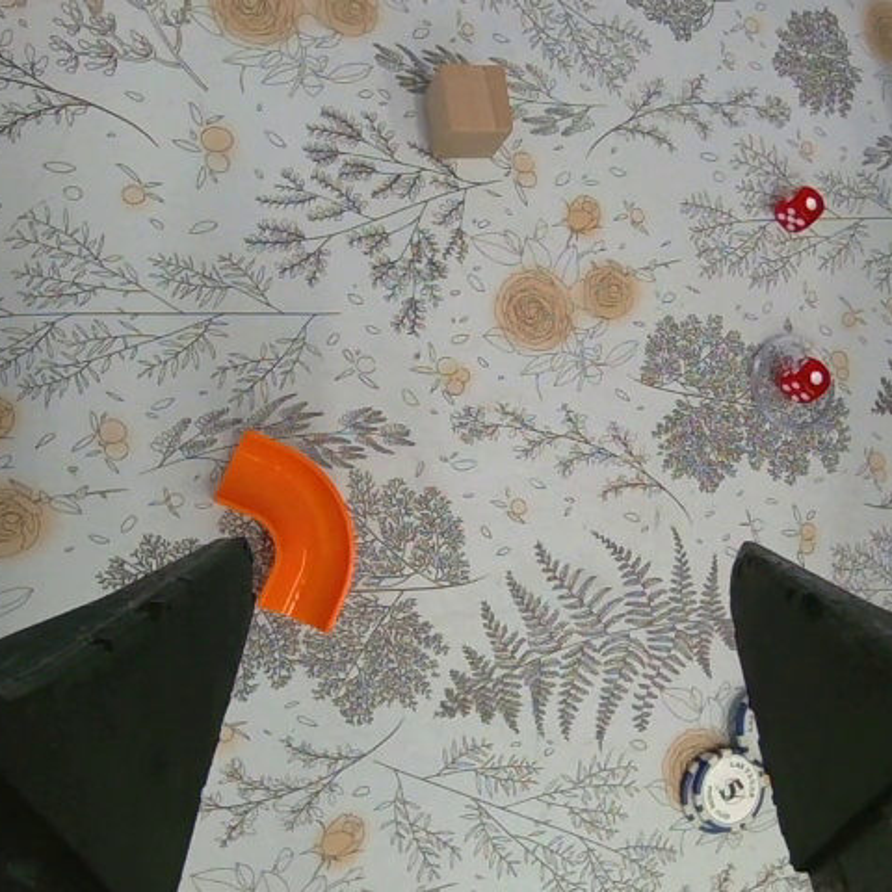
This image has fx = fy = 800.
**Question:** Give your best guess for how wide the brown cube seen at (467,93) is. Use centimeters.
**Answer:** I'd estimate 3.7cm.

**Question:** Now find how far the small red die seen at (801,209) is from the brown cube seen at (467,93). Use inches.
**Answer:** The distance is about 7.4in.

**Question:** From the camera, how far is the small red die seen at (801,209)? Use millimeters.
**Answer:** About 414mm from the camera.

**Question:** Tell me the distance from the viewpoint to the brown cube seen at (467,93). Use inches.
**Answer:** Around 13.5in.

